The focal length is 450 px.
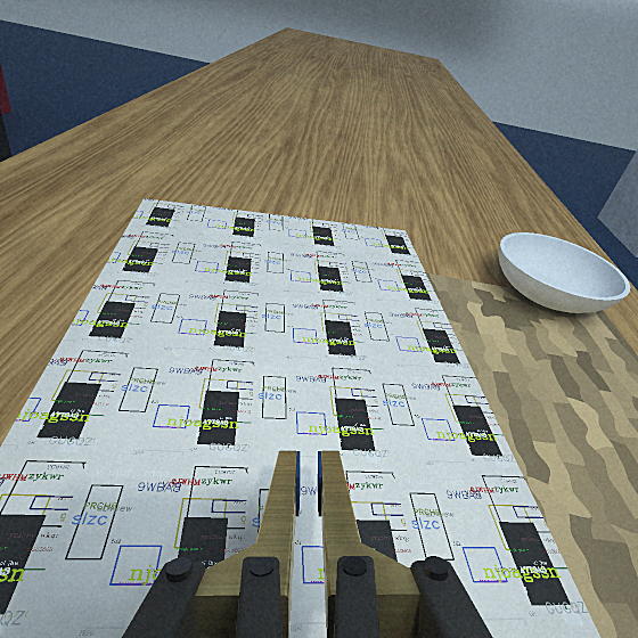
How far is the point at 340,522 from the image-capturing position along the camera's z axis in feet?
0.326

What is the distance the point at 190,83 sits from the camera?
2.151ft

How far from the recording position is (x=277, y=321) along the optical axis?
0.250m

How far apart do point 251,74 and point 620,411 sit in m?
0.774

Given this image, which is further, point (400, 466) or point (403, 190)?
point (403, 190)

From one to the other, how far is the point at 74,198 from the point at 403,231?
0.253m

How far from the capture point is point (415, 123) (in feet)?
2.278

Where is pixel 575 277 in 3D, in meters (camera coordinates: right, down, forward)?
(0.196, -0.032, 0.340)

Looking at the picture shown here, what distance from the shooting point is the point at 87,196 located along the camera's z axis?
1.083 feet

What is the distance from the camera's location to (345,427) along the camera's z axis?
7.84 inches

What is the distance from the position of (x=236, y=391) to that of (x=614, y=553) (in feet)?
0.545

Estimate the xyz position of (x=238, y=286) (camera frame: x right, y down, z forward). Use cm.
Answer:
(-4.9, -2.0, 27.1)

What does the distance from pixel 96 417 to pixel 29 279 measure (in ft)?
0.363

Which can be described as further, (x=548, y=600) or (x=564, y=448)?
(x=564, y=448)

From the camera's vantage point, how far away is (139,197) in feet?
1.124

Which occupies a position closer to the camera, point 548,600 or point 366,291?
point 548,600

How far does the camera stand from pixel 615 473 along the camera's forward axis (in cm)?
20.5
